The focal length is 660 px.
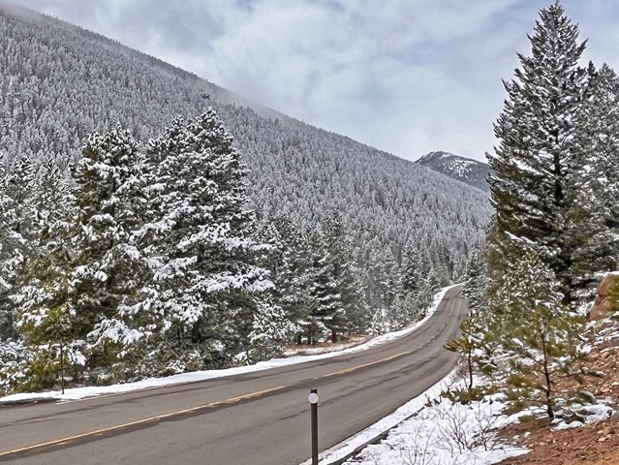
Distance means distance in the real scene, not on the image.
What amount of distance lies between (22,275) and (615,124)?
30456 mm

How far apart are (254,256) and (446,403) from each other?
17.0 m

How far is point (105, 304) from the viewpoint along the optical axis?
82.5 ft

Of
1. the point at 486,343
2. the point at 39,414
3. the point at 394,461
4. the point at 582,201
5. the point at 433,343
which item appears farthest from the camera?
the point at 433,343

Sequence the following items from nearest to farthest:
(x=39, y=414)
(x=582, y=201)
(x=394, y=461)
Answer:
(x=394, y=461) < (x=39, y=414) < (x=582, y=201)

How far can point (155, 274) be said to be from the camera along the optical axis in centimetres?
2535

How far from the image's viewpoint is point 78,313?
965 inches

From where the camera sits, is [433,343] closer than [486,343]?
No

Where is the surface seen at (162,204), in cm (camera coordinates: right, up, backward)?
(-594, 111, -2629)

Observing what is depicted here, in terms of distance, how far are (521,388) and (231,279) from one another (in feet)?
59.1

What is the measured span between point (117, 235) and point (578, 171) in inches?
661

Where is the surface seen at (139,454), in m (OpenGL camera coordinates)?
(-2.50, -3.26, -9.70)

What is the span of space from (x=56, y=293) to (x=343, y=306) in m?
42.8

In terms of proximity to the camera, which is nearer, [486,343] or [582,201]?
[486,343]

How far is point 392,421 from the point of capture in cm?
1313

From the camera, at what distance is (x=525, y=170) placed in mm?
24093

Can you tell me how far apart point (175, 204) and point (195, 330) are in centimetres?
544

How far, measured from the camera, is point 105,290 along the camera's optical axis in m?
24.9

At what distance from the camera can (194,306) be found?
26219mm

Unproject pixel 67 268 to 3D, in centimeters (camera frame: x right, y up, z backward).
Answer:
(-924, -138, -2482)

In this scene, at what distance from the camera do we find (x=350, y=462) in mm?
9283

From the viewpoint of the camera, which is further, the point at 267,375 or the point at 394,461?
the point at 267,375

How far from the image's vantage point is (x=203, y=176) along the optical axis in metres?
28.8
